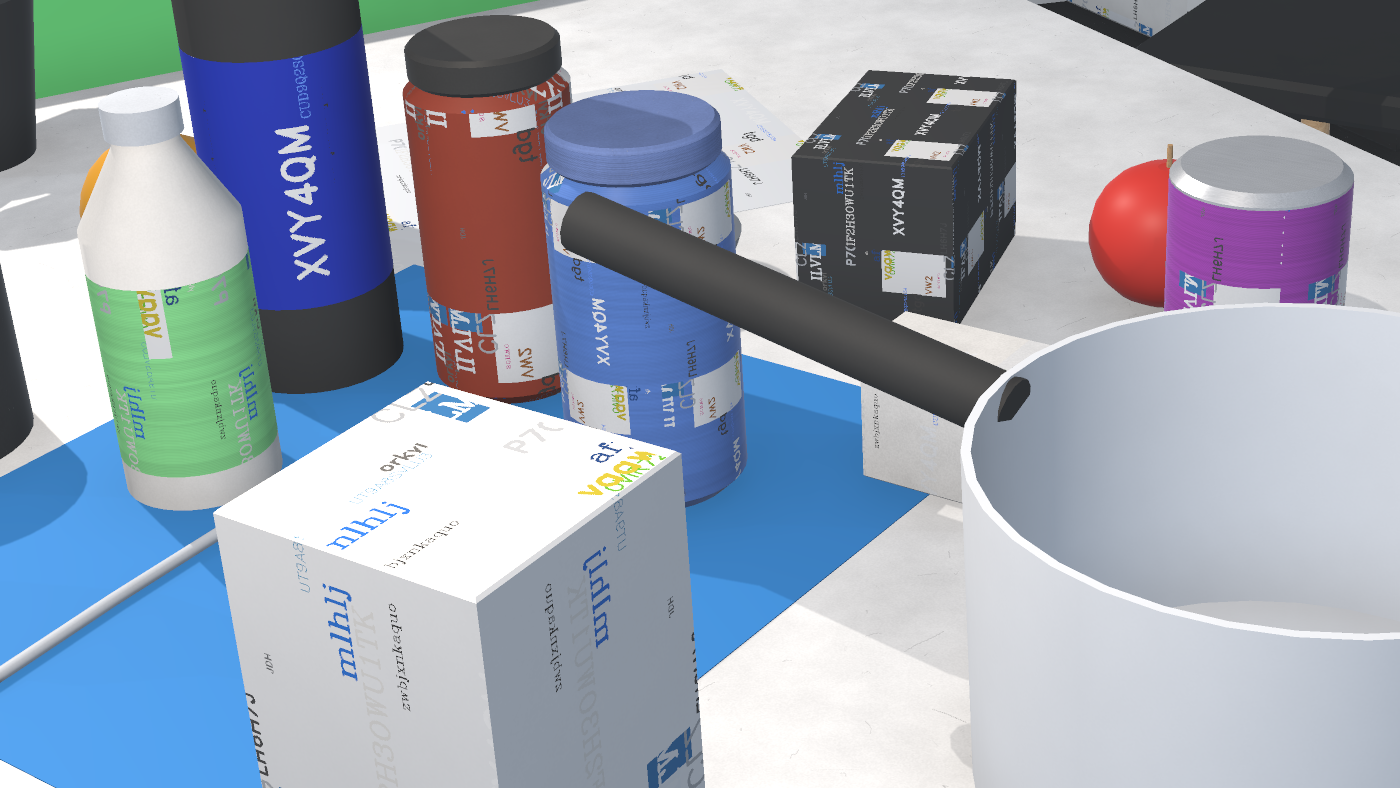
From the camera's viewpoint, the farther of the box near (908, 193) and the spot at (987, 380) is the box near (908, 193).
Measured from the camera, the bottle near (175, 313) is 33.9 inches away.
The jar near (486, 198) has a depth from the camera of 36.1 inches.
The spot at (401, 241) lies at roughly 44.6 inches from the camera.
